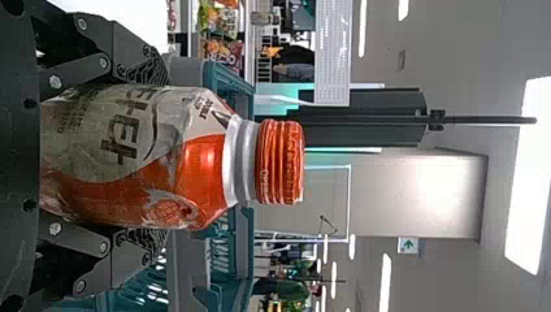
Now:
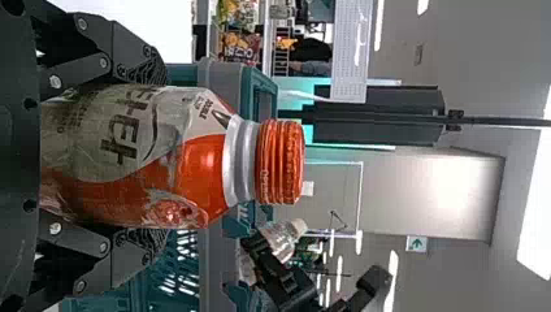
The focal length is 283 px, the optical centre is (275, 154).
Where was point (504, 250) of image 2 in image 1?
[492, 247]
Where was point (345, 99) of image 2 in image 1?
[328, 103]
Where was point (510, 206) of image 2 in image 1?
[495, 203]
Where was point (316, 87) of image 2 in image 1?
[300, 92]
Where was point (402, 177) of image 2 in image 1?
[389, 179]
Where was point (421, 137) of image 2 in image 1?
[405, 137]
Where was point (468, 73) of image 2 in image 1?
[449, 75]
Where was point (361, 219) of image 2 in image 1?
[351, 222]
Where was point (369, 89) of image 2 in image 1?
[353, 92]
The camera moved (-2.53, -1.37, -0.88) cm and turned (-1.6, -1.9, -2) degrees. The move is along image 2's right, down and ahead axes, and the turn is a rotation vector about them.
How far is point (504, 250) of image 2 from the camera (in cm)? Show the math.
Same point in image 1: (492, 247)
Lens distortion: small
With the camera's turn undone = (492, 247) rotated by (1.6, 1.9, 2) degrees = (502, 248)
Parallax in x = 502 − 504 = -2 px, too small to triangulate
Depth by eye ≈ 216.2 cm
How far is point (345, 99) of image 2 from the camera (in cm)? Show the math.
Same point in image 1: (328, 103)
Lens distortion: small
With the camera's turn undone = (328, 103) rotated by (1.6, 1.9, 2) degrees = (340, 96)
Parallax in x = 340 − 345 = -5 px, too small to triangulate
Depth by eye ≈ 155.5 cm
